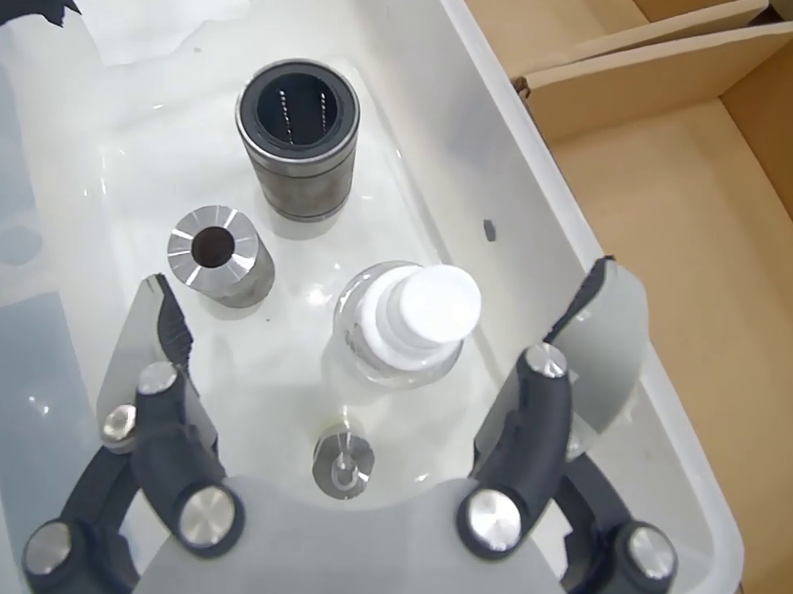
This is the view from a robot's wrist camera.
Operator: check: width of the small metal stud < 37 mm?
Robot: yes
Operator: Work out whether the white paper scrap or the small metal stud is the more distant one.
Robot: white paper scrap
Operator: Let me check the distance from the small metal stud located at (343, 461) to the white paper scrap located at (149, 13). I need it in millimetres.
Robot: 220
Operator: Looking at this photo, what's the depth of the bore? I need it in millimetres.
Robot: 171
